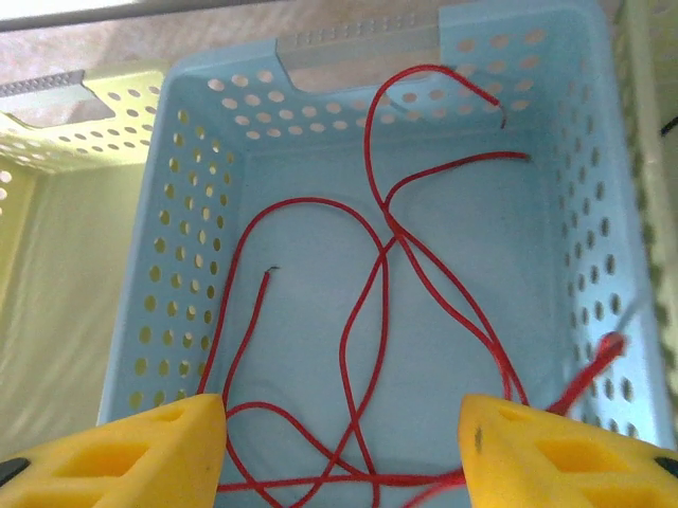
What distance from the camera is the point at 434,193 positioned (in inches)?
9.84

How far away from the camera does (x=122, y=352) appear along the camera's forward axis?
0.603ft

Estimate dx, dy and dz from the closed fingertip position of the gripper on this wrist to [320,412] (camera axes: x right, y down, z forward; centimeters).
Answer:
(-1.1, 5.1, 14.0)

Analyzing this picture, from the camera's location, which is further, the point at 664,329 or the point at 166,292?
the point at 166,292

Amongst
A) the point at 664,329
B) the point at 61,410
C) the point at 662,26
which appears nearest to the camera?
the point at 664,329

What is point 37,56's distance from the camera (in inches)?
16.02

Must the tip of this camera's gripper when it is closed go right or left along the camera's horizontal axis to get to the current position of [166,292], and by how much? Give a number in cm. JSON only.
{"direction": "left", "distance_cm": 8.9}

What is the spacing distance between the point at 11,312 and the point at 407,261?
305mm

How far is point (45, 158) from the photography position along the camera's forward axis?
0.325m

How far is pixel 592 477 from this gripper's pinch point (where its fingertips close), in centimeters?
5.0

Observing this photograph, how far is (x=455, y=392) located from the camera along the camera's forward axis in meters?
0.218

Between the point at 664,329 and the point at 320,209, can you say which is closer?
the point at 664,329

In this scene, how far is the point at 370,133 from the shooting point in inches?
9.62

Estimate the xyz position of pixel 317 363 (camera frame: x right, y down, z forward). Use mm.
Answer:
(-13, 61, 241)

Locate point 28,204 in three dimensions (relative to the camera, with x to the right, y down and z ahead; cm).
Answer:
(-25.7, -4.4, 34.0)

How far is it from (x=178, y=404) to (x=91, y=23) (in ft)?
1.500

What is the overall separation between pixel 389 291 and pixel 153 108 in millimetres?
187

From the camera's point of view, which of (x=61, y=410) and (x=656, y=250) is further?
(x=61, y=410)

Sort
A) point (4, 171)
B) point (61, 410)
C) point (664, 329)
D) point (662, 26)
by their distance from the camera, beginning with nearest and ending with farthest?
1. point (664, 329)
2. point (662, 26)
3. point (61, 410)
4. point (4, 171)

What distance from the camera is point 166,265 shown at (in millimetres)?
213

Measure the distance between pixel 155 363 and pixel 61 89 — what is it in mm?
182

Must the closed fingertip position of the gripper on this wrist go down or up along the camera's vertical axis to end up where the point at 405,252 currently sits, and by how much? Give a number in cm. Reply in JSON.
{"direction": "up", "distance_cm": 3.9}

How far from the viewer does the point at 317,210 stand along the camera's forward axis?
267 mm

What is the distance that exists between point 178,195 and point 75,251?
0.151 m

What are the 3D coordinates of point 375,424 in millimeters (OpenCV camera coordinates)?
(20, 90, 224)

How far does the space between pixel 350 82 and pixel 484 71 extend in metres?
0.098

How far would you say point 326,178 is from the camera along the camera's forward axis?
0.890 feet
